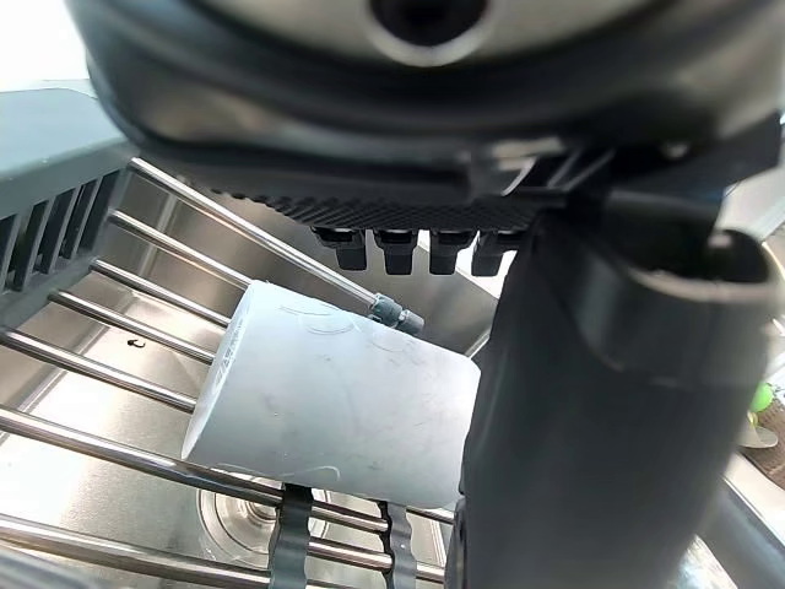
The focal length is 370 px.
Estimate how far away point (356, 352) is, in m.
0.15
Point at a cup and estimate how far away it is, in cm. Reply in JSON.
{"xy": [333, 411], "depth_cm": 14.5}
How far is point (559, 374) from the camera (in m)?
0.05
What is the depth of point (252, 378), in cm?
13.5
